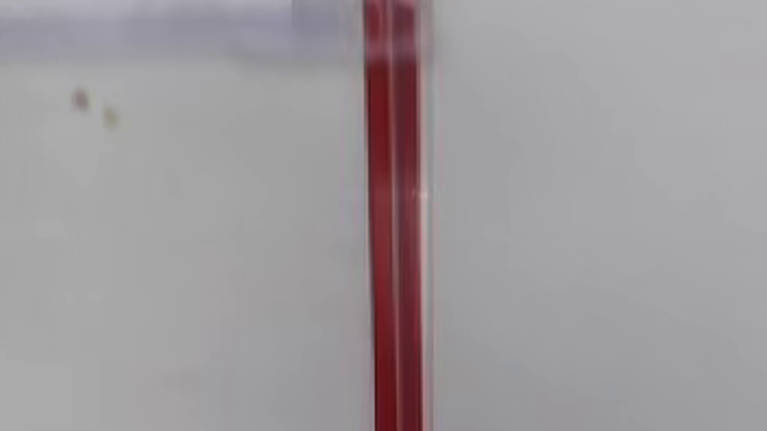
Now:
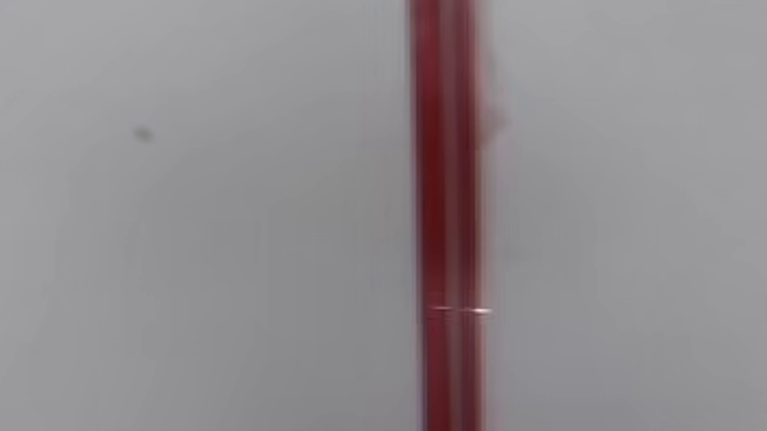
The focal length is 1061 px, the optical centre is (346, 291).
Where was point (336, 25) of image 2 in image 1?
out of view
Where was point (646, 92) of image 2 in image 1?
out of view
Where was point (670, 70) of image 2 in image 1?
out of view
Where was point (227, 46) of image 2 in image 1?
out of view
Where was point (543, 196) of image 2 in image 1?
out of view
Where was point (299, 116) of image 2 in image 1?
out of view
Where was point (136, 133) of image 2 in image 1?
out of view
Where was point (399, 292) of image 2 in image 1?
out of view
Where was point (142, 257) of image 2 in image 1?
out of view
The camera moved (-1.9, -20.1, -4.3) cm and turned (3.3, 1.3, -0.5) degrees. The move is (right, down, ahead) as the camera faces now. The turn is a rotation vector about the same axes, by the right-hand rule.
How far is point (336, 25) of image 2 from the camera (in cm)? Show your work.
In image 1: out of view, so can't triangulate
Estimated depth: about 17.3 cm
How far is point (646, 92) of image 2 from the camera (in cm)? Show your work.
In image 1: out of view, so can't triangulate
Estimated depth: about 17.7 cm
